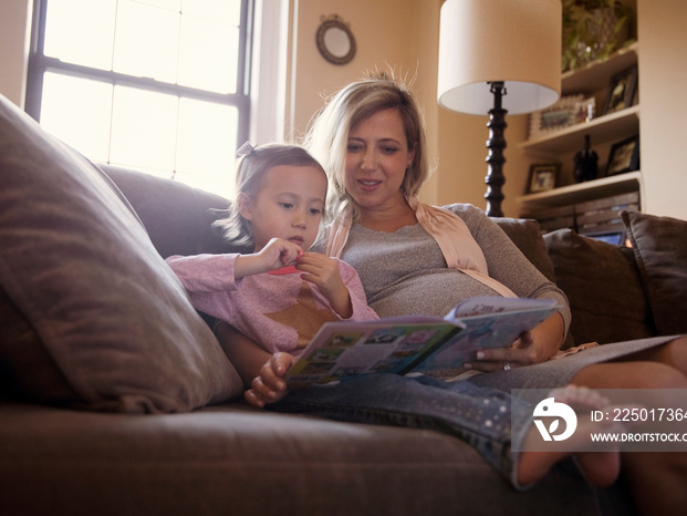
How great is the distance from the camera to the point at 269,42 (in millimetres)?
3716

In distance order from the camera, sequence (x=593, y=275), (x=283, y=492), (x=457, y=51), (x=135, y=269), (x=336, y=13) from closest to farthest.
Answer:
(x=283, y=492)
(x=135, y=269)
(x=593, y=275)
(x=457, y=51)
(x=336, y=13)

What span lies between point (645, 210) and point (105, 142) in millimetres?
2884

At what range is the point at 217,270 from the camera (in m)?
1.10

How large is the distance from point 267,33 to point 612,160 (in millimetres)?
2163

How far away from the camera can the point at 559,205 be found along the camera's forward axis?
13.3ft

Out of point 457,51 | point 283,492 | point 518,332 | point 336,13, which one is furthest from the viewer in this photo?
point 336,13

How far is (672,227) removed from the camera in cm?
199

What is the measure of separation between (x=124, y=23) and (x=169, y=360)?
3.20 metres

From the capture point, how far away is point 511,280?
149 cm

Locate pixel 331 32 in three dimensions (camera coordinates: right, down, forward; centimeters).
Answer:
(-7, -134, 370)

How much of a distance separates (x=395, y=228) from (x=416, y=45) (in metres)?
2.76

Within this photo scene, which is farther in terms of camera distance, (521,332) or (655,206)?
(655,206)

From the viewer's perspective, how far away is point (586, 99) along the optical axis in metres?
3.85

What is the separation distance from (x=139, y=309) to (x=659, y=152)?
3.14m

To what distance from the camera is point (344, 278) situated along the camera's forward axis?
1.34 meters

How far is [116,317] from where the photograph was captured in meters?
0.71

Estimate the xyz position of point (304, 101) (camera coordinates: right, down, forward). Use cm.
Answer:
(-22, -90, 359)

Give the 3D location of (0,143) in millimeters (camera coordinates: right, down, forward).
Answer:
(-401, -134, 723)

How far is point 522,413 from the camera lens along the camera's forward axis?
77cm

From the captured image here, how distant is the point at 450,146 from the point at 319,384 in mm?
3088

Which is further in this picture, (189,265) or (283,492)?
(189,265)

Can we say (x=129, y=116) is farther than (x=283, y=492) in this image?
Yes
